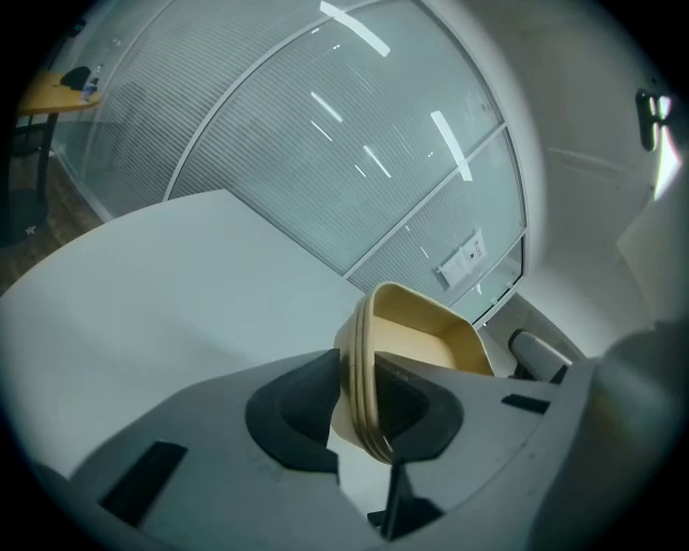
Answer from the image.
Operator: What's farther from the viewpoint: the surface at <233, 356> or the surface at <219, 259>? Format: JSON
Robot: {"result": "surface at <219, 259>"}
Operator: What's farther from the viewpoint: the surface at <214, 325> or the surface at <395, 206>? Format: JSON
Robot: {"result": "surface at <395, 206>"}
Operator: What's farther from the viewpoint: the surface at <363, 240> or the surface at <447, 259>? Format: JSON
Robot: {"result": "surface at <447, 259>"}
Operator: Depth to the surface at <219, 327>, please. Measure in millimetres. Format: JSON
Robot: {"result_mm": 243}
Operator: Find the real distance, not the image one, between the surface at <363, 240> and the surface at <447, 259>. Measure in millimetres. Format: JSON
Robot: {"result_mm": 705}
